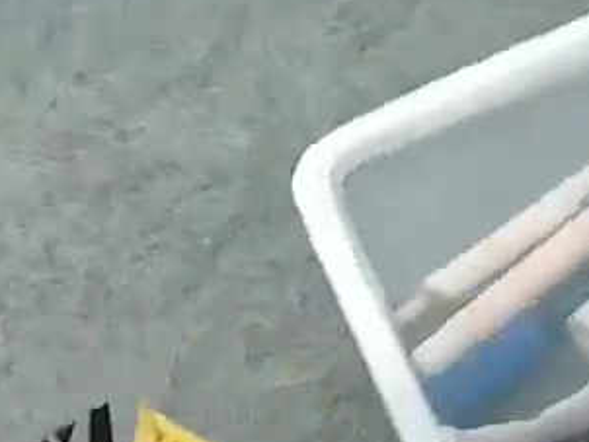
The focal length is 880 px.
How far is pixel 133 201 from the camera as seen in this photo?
1.027 feet

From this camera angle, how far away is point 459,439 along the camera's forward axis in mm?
244

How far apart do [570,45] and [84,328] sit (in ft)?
0.555

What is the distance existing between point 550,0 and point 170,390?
0.628 ft

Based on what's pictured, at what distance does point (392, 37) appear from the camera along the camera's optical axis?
337 millimetres

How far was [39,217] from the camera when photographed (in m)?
0.313

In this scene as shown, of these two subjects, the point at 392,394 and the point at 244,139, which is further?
the point at 244,139

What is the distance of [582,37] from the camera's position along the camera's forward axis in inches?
8.28

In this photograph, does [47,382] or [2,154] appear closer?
[47,382]

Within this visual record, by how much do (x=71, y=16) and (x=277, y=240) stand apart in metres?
0.134

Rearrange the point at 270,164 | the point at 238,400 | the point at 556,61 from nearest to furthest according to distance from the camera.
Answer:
1. the point at 556,61
2. the point at 238,400
3. the point at 270,164

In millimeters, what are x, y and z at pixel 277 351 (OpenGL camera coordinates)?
(-5, -42, -283)

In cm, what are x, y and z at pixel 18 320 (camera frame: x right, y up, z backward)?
(-9.4, -3.4, -29.4)

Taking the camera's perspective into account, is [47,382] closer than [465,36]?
Yes

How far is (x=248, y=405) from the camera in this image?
275 millimetres

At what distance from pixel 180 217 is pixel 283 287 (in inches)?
1.80

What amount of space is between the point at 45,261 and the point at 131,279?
0.033m

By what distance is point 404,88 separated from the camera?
1.071 feet

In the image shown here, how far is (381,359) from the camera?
251 mm

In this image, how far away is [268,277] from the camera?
0.970 feet

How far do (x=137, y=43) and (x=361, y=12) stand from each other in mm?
85

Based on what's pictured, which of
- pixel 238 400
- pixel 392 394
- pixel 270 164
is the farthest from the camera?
pixel 270 164

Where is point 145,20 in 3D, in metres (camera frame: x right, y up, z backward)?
(-0.058, 0.079, -0.350)
